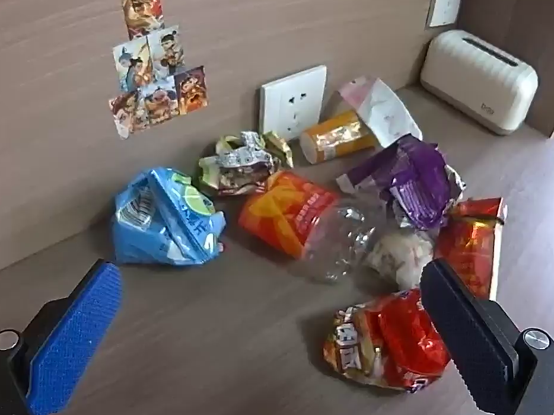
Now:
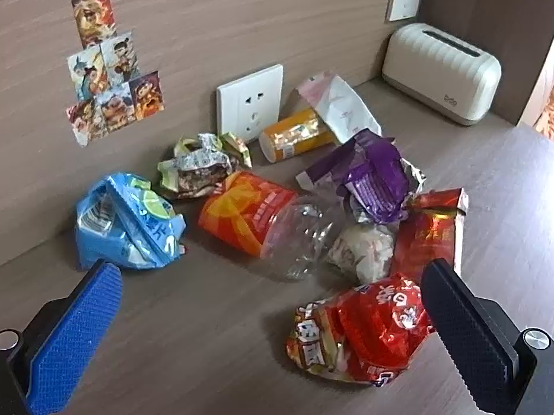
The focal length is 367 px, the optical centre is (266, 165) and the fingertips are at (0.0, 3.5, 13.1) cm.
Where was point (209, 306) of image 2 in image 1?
[247, 306]
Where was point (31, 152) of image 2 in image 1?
[71, 142]
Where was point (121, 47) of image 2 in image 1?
[168, 39]
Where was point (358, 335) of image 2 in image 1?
[397, 340]
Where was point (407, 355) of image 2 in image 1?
[444, 362]
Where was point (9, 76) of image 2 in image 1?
[51, 63]
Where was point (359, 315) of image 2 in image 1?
[398, 320]
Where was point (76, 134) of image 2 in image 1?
[118, 126]
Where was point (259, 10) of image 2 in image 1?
[305, 10]
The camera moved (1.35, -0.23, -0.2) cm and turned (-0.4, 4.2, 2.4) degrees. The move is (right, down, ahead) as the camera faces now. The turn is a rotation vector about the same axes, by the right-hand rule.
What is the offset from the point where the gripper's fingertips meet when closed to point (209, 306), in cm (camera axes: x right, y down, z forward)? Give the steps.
Match in image 1: (247, 306)
Lens distortion: too large to triangulate
Depth ≈ 26.2 cm
Right of the camera ≈ -4.3 cm
Down from the camera ≈ 10.8 cm
From the fingertips = (right, down, depth) − fingertips = (-4.3, 10.8, 26.2) − (0.0, 3.5, 13.1) = (-4.3, 7.3, 13.1) cm
Would closing now pinch that exact spot? no
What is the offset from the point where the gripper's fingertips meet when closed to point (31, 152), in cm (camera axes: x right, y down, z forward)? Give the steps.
Match in image 1: (71, 142)
Lens distortion: too large to triangulate
Depth ≈ 23.9 cm
Right of the camera ≈ -18.0 cm
Down from the camera ≈ -1.0 cm
From the fingertips = (right, down, depth) − fingertips = (-18.0, -1.0, 23.9) − (0.0, 3.5, 13.1) = (-18.0, -4.5, 10.8) cm
Would closing now pinch that exact spot? no
